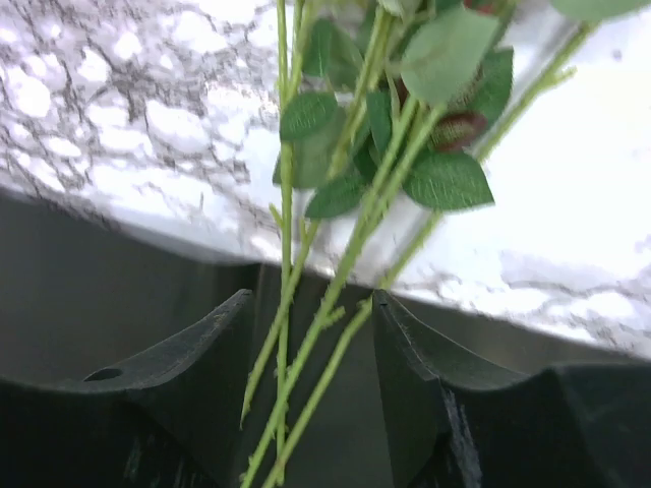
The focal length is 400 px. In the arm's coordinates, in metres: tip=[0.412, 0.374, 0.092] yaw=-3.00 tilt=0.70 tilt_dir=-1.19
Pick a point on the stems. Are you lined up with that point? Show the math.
Stems: at (335, 296)
Spot straight below the gripper: (333, 268)
Gap right in the image ~ 0.000 m
Gap up in the image ~ -0.016 m
Image right, in the arm's axes = (cos(yaw), sin(yaw)) = (cos(-3.00), sin(-3.00)) = (-0.990, -0.141)
Image up, in the arm's axes = (-sin(yaw), cos(yaw)) = (0.141, -0.990)
Move = gap right * image right + gap up * image up = 0.000 * (-0.990, -0.141) + (-0.016) * (0.141, -0.990) = (-0.002, 0.016) m
Target = tip + move = (0.412, 0.374) + (-0.002, 0.016) = (0.410, 0.390) m
Distance to move = sqrt((-0.002)**2 + 0.016**2) = 0.016 m
Lined up (within 0.02 m)? 0.016 < 0.02, so yes
